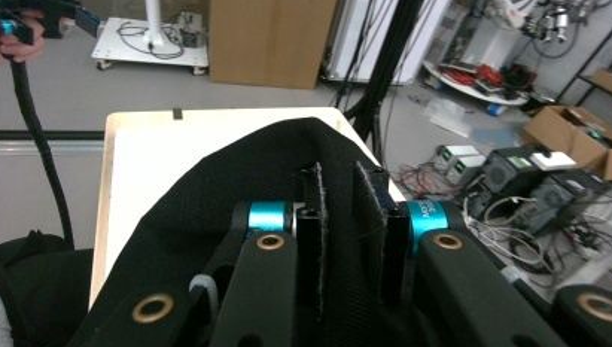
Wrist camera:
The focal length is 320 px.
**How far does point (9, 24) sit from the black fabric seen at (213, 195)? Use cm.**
44.2 centimetres

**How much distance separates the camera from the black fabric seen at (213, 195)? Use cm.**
11.9 centimetres

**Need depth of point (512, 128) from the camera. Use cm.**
262.9 centimetres

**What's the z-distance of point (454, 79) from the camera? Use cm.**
279.6 centimetres

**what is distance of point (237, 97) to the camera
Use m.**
2.083 metres

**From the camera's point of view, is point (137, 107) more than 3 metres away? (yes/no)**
no

